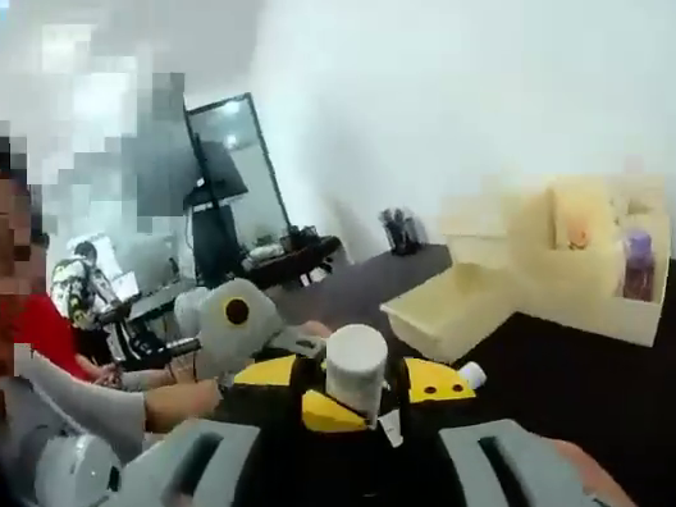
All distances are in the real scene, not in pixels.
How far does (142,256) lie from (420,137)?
2486 mm

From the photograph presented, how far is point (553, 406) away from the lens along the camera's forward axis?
0.516 feet

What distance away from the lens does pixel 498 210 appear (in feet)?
0.975

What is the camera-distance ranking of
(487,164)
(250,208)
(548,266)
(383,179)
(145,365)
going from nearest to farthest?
(548,266) → (487,164) → (383,179) → (145,365) → (250,208)

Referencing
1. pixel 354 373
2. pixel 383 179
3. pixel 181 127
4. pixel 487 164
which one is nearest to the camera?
pixel 354 373

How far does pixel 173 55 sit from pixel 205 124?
904 mm

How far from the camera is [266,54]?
1511mm

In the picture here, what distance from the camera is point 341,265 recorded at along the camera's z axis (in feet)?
5.245

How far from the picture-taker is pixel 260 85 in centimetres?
193.1

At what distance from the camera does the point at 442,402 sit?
0.074 meters

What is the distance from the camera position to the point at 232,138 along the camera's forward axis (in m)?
2.402

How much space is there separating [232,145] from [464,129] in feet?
8.076

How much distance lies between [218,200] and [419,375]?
1299 millimetres

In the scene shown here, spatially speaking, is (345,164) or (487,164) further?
(345,164)

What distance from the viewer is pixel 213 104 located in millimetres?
2233

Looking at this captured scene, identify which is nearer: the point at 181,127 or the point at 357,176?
the point at 181,127

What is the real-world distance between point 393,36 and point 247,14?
1.629m

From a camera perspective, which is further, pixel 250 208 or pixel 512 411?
pixel 250 208

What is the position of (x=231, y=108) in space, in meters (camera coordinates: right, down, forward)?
(-1.116, -1.453, 2.327)

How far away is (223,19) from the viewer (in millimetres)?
1281

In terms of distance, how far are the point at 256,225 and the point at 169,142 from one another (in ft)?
6.622

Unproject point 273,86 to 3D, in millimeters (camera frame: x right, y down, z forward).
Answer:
(-481, -1178, 1633)

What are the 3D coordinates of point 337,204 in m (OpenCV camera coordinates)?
(-0.004, -0.254, 1.387)
